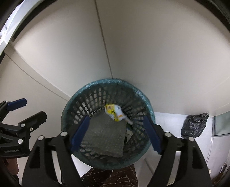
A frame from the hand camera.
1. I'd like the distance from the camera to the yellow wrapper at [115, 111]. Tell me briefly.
It's roughly 377 millimeters from the lens.
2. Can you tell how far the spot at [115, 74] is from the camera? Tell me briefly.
Close to 265 millimeters.
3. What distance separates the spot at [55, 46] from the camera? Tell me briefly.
Maybe 166 millimeters.
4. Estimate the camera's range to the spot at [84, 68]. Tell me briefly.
Depth: 258 millimeters.
